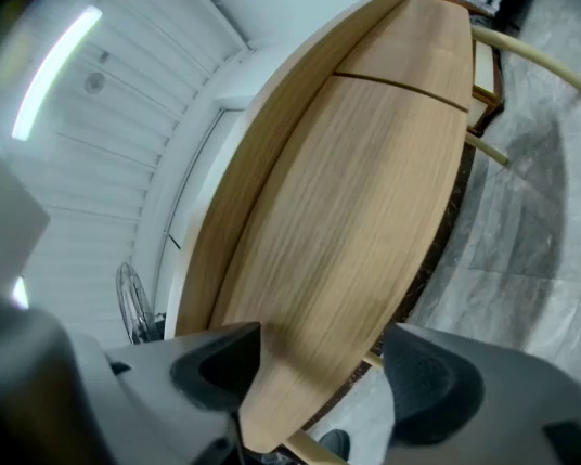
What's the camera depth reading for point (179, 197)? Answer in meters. about 1.96 m
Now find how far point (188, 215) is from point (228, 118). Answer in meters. about 1.24 m
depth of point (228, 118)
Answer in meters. about 1.80 m
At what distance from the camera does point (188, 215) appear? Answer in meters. about 1.81 m
